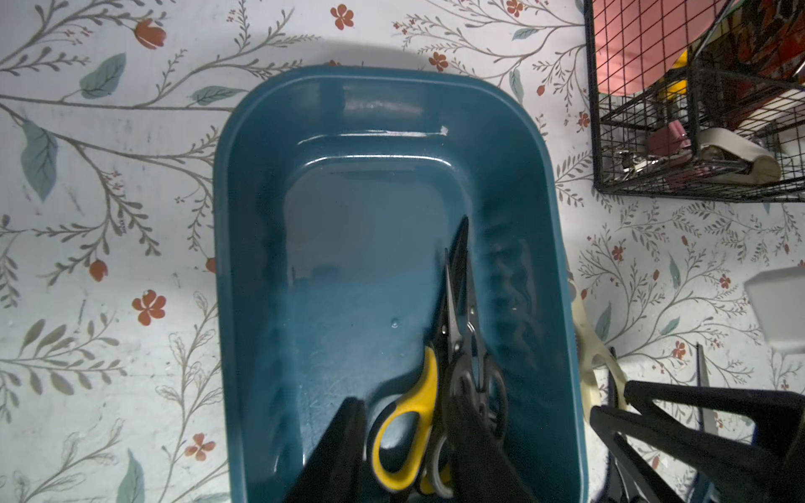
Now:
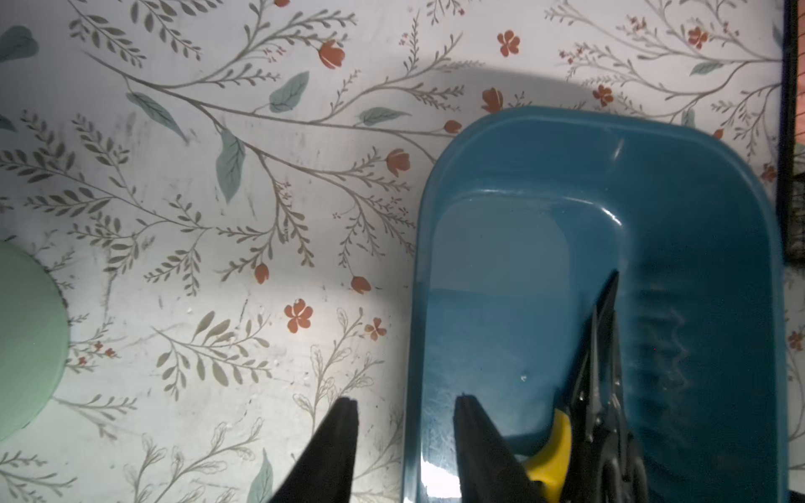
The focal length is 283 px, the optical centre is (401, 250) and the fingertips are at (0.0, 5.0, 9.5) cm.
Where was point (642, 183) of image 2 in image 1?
[462, 134]
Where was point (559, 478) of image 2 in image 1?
[430, 404]
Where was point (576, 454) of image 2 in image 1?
[442, 380]
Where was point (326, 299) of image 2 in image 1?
[180, 285]
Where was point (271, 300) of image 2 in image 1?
[115, 296]
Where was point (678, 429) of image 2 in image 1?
[526, 341]
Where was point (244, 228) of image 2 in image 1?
[69, 226]
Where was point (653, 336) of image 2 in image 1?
[499, 267]
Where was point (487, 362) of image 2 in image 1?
[359, 318]
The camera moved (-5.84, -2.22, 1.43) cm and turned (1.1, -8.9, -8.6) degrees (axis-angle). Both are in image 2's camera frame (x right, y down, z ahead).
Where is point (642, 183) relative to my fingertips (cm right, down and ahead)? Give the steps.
Match in image 1: (462, 134)
Lens distortion: small
Without the rotation = (462, 134) rotated by (-1.1, 8.9, 8.6) degrees = (527, 149)
Shift in x = 527 - 642 = -115 px
Pixels from centre = 527 - 401 = 126 px
Depth = (focal length × move right - pixels from centre × move ahead) / shift = (283 × (-5.84) - 126 × 1.43) / (-115) = (-1652.72 - 180.18) / (-115) = -1832.9 / (-115) = 15.9 cm
Right of the camera ≈ 13.6 cm
Down from the camera ≈ -3.6 cm
Offset = (right, down, depth) - fingertips = (13.6, -3.6, 15.9) - (0.0, 5.0, 9.5) = (13.6, -8.6, 6.4) cm
Is that point where the fingertips would close? no
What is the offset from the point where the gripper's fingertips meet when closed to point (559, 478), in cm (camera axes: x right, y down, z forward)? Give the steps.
Match in image 1: (430, 404)
Lens distortion: small
Without the rotation = (430, 404) rotated by (-1.1, 8.9, 8.6) degrees = (451, 421)
Shift in x = 451 - 559 = -108 px
Pixels from centre = 451 - 401 = 50 px
Depth = (focal length × move right - pixels from centre × move ahead) / shift = (283 × (-5.84) - 50 × 1.43) / (-108) = (-1652.72 - 71.5) / (-108) = -1724.22 / (-108) = 16.0 cm
Right of the camera ≈ 9.0 cm
Down from the camera ≈ 12.1 cm
Offset = (right, down, depth) - fingertips = (9.0, 12.1, 16.0) - (0.0, 5.0, 9.5) = (9.0, 7.1, 6.5) cm
Is that point where the fingertips would close? no
